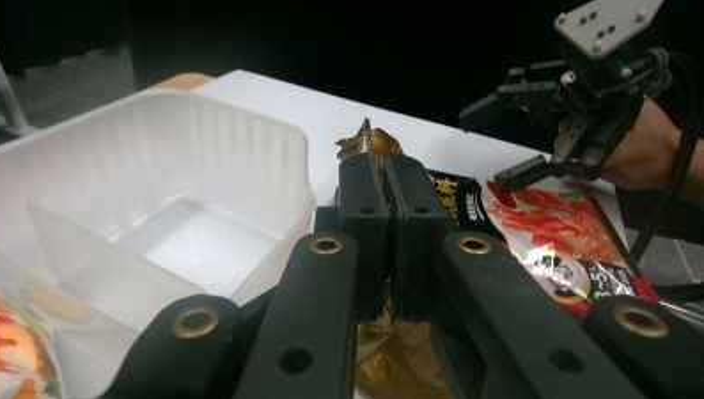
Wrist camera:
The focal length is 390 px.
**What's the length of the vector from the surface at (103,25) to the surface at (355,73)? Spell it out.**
One hundred eighty-eight centimetres

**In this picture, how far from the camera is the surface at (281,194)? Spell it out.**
Twenty-eight centimetres

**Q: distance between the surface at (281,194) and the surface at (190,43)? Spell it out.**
One hundred nineteen centimetres

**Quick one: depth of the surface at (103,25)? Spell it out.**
Two hundred fourteen centimetres

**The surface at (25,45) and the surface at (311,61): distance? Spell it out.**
One hundred sixty-eight centimetres

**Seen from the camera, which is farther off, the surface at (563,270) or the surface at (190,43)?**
The surface at (190,43)

